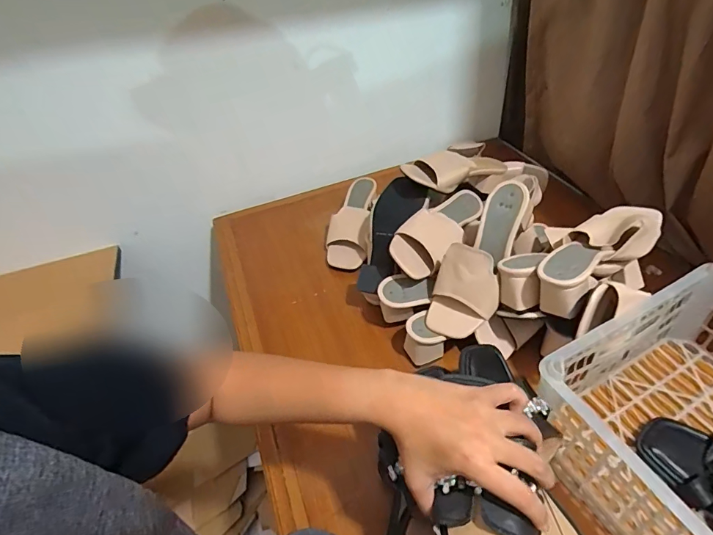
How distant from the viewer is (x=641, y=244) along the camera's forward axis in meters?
0.521

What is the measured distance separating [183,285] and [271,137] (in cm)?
44.4

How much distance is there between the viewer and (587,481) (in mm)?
471

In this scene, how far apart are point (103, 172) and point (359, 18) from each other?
614mm

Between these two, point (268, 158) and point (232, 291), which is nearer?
point (232, 291)

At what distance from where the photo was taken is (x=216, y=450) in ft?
3.770

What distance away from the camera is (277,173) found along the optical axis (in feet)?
3.378

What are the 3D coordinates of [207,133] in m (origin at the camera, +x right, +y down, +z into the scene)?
(-0.312, -0.280, 0.867)

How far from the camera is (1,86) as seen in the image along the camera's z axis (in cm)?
70.2

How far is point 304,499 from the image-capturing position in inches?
20.20

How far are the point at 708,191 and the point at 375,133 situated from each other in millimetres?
677

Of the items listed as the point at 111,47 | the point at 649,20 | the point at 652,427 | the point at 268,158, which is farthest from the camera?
the point at 268,158

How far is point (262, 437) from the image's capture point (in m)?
0.552

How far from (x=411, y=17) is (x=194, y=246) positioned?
722 mm

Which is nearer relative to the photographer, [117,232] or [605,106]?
[605,106]

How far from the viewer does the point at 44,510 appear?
18.1cm

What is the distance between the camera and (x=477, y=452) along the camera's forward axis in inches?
11.71

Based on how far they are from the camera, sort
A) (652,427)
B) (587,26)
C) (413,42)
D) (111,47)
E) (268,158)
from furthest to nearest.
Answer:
1. (268,158)
2. (413,42)
3. (587,26)
4. (111,47)
5. (652,427)

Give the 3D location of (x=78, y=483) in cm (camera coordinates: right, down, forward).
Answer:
(-12.8, 9.9, 19.5)

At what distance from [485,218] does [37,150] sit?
84.1 cm

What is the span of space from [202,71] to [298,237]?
1.167 ft

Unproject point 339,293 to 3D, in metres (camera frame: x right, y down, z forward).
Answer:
(-0.030, 0.048, 0.752)

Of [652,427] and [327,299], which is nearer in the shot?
[652,427]
